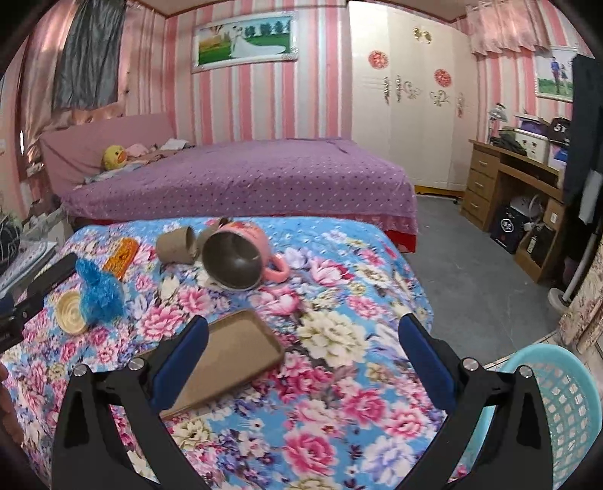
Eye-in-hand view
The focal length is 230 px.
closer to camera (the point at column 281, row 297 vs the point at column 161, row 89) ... point at column 281, row 297
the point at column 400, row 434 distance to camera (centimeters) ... 12
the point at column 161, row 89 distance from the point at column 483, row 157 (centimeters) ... 372
